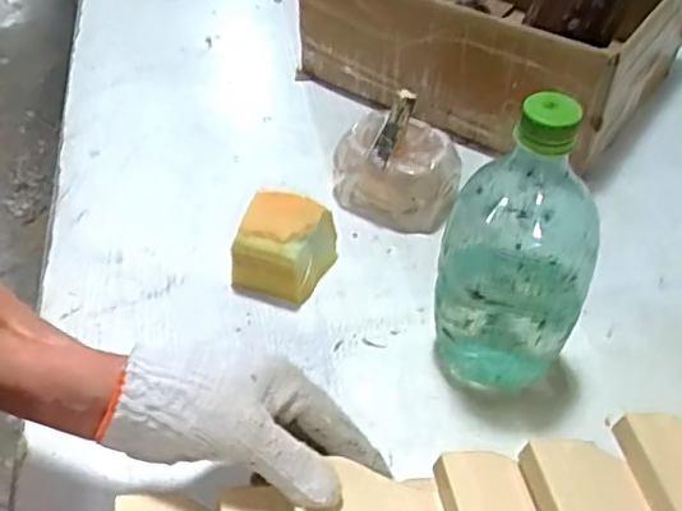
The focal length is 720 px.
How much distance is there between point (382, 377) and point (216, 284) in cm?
15.1

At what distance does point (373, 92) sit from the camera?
2.323 ft

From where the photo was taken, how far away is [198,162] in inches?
27.31

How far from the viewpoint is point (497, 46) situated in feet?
1.97

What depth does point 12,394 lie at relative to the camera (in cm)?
35.0

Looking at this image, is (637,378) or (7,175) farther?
(7,175)

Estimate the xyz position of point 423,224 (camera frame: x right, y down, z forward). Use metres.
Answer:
(0.069, -0.026, 0.607)

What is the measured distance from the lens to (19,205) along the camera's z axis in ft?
6.38

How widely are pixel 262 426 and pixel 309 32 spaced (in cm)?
50.2

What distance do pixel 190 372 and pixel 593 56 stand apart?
413 millimetres

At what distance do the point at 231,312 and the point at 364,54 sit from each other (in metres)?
0.32

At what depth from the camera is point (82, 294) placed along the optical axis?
1.820ft

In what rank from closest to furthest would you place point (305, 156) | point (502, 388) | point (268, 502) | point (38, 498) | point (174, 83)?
point (268, 502)
point (38, 498)
point (502, 388)
point (305, 156)
point (174, 83)

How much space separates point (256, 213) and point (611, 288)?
0.28 metres

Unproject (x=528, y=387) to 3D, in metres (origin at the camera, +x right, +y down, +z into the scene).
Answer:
(0.127, 0.089, 0.487)

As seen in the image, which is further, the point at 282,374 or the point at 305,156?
the point at 305,156

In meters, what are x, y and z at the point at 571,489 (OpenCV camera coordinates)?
(0.120, 0.122, 0.376)

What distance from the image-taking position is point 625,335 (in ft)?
1.75

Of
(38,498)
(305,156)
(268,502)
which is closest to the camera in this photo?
(268,502)

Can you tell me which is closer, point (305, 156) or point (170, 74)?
point (305, 156)

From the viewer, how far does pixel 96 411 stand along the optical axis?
1.146ft

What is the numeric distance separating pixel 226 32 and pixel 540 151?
55.7cm

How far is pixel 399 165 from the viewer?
0.57m
